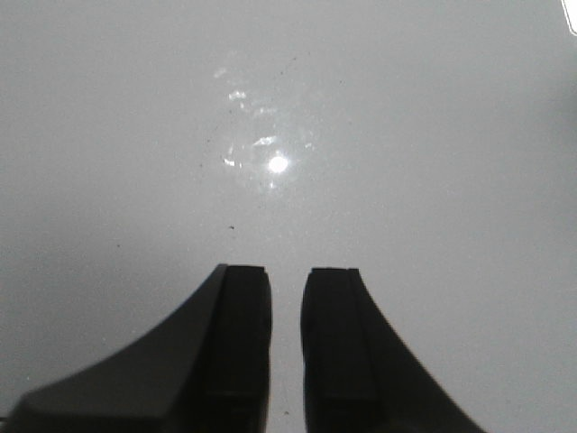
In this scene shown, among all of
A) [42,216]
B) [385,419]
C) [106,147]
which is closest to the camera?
[385,419]

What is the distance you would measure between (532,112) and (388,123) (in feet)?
0.351

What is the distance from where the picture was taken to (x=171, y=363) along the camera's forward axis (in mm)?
71

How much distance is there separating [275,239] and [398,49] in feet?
0.627

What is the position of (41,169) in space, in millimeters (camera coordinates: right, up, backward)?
(-177, 19, -318)

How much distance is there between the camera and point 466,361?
25.5 centimetres

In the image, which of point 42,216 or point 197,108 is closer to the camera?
point 42,216

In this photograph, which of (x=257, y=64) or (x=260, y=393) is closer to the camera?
(x=260, y=393)

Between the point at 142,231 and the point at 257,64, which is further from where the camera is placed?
the point at 257,64

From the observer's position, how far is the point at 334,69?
0.353 meters

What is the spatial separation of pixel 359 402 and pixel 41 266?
27.6 cm

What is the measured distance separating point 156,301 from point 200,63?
192 mm

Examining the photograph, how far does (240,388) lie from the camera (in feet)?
0.236

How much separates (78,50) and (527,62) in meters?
0.362

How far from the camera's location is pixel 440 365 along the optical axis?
0.835ft

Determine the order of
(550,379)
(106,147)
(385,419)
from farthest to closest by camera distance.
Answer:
(106,147) → (550,379) → (385,419)

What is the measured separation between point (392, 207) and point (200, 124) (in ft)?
0.503

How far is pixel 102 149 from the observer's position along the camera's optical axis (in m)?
0.324

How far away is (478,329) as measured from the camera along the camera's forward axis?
0.263 meters

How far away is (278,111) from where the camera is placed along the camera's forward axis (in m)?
0.336

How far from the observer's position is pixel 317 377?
7.6 centimetres

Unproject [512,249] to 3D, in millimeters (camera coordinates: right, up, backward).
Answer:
(142, -34, -284)

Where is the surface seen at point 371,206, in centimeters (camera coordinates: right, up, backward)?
(5.6, -0.7, -29.9)
